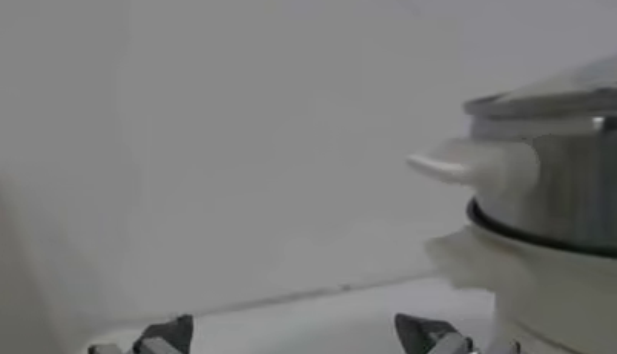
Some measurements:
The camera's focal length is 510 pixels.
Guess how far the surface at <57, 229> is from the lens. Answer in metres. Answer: 0.598
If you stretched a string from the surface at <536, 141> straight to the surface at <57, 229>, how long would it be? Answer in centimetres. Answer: 55.1
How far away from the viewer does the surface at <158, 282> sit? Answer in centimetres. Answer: 61.8
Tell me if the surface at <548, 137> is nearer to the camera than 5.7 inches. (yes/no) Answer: no
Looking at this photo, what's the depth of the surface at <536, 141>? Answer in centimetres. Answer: 24.8
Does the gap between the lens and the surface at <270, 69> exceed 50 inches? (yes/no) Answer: no
